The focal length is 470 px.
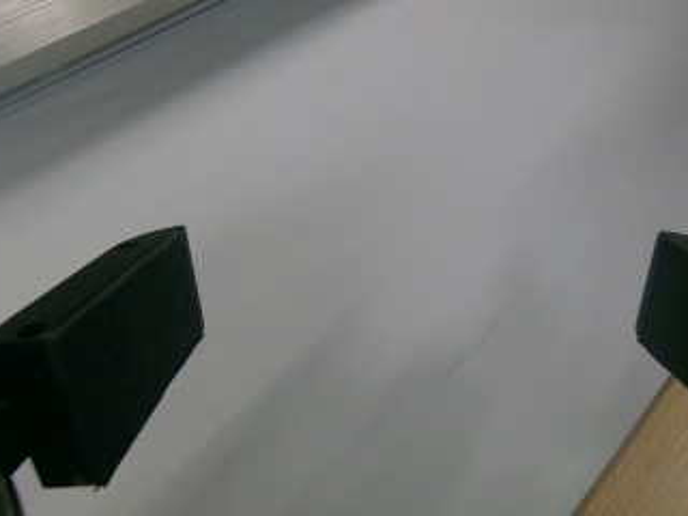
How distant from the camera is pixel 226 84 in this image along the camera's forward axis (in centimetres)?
19.5

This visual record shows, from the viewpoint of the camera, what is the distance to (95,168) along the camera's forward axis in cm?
17.4

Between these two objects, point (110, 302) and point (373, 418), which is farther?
point (373, 418)

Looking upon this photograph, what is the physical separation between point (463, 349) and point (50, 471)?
97mm

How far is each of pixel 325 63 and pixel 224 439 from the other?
15.3 cm

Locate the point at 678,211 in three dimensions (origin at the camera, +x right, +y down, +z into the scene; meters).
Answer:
(0.116, -0.016, 0.151)

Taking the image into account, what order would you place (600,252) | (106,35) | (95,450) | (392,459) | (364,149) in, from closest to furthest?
(95,450) < (392,459) < (600,252) < (364,149) < (106,35)

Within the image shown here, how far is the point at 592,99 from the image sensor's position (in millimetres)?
182

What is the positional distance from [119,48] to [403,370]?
18.1cm

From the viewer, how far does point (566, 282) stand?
0.139m

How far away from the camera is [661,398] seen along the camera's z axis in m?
0.119

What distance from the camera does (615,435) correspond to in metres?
0.114

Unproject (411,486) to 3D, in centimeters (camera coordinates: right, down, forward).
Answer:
(1.7, 5.6, 11.2)

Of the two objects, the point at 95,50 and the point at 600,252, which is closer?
the point at 600,252

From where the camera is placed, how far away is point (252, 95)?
0.191 metres

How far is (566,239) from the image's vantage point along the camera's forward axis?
0.484 ft

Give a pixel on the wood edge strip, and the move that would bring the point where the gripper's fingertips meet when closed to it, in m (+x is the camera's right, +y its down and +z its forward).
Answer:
(678, 454), offset (0.065, 0.044, 0.001)
